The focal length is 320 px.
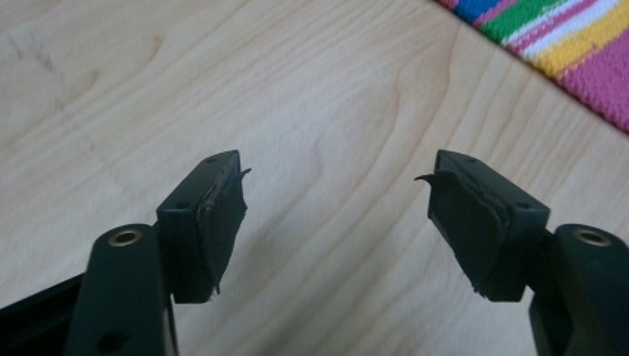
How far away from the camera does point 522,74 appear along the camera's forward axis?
162 millimetres

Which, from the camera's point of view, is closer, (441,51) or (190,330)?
(190,330)

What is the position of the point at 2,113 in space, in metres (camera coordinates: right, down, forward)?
(-0.126, -0.026, 0.129)

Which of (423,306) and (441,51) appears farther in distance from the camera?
(441,51)

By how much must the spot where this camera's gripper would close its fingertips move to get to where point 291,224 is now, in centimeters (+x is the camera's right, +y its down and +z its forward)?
(-1.8, 1.0, 0.7)

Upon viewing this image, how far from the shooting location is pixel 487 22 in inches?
6.75

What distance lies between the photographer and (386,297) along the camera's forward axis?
0.374 ft

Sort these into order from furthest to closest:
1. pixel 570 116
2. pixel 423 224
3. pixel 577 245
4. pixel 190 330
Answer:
pixel 570 116
pixel 423 224
pixel 190 330
pixel 577 245

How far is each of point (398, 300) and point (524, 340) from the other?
4.6cm

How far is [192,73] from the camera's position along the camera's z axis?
0.473 feet

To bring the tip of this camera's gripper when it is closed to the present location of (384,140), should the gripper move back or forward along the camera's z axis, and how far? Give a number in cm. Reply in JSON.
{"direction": "forward", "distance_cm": 2.6}

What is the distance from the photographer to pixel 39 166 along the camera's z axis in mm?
121

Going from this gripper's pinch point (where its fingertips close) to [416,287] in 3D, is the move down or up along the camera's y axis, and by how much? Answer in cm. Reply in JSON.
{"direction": "down", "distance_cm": 3.2}

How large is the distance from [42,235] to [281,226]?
0.084 m

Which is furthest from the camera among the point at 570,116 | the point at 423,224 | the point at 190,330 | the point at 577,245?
the point at 570,116

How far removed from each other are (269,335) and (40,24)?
6.77 inches

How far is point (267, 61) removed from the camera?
0.495 ft

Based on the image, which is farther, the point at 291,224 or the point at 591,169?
the point at 591,169

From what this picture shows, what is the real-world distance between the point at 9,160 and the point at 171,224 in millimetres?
101

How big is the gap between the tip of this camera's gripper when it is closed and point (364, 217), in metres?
0.016

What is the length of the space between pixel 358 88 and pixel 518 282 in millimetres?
104

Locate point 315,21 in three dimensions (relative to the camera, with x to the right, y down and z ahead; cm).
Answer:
(0.0, -8.0, 16.4)

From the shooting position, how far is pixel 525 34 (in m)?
0.170

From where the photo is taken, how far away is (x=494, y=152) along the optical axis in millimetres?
143

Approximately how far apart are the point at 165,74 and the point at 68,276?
8.8cm

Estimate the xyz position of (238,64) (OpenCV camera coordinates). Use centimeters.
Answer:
(-3.5, -5.3, 14.9)

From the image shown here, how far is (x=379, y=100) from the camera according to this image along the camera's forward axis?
0.148 metres
